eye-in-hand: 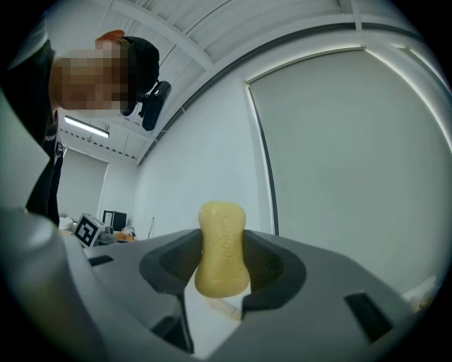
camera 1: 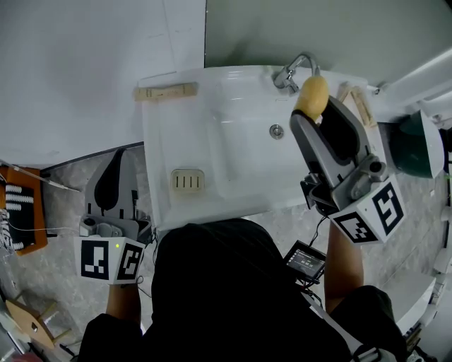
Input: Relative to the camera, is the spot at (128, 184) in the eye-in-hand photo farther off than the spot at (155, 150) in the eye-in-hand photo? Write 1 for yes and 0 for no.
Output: 1
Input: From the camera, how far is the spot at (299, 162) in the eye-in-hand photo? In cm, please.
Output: ~50.5 cm
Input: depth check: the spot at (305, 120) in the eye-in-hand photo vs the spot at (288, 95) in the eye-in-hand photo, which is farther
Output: the spot at (288, 95) in the eye-in-hand photo
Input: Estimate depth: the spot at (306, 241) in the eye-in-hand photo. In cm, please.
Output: ~39.4 cm
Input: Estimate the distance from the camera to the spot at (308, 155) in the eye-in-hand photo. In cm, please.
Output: ~48.1 cm
